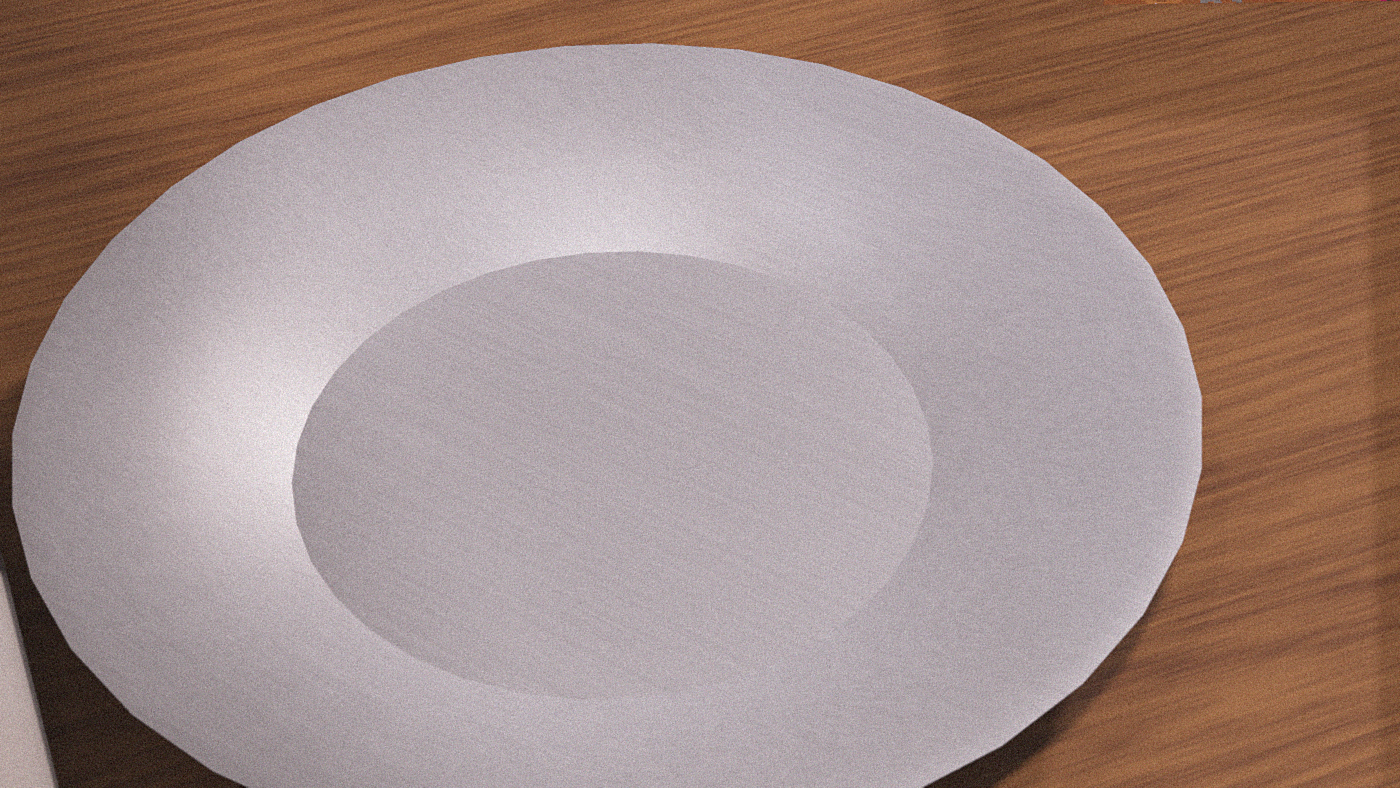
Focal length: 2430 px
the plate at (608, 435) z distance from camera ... 31.6 centimetres.
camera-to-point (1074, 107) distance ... 37.3 centimetres.
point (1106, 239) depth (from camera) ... 32.3 centimetres.
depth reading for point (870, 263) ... 33.4 centimetres.
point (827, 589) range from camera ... 29.5 centimetres.
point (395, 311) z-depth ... 33.4 centimetres.
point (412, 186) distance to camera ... 34.3 centimetres.
